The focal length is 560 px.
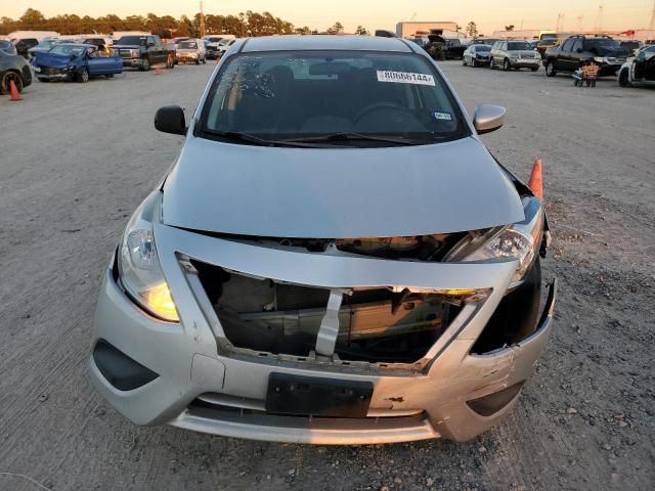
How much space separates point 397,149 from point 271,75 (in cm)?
121

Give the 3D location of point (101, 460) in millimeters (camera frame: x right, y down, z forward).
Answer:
(-944, 901, 2338)

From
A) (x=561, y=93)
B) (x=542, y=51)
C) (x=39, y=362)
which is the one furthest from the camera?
(x=542, y=51)

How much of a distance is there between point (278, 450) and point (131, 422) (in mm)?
651

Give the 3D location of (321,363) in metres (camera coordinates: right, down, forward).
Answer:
(-0.02, 0.43, 2.01)

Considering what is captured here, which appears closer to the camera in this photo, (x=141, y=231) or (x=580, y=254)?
(x=141, y=231)

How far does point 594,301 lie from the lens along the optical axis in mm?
3736

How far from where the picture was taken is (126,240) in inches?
93.6

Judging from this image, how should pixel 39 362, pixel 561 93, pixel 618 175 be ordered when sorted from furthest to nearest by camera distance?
pixel 561 93, pixel 618 175, pixel 39 362

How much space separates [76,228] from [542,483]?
425cm

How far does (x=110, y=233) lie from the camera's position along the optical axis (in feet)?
15.8

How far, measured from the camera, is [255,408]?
6.68 ft

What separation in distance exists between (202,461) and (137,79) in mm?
23400

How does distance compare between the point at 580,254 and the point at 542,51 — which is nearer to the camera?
the point at 580,254

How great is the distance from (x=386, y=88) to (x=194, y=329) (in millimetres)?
2302

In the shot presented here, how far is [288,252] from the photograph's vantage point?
2055 mm

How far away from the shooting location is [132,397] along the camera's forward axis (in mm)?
2150

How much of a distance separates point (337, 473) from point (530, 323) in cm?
101

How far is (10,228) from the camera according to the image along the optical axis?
4.96 m

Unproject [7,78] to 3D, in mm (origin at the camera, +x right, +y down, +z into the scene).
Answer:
(-8737, -4571, 15273)

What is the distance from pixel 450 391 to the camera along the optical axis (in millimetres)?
2047

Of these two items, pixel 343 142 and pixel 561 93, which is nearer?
pixel 343 142

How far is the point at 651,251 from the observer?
4535 mm
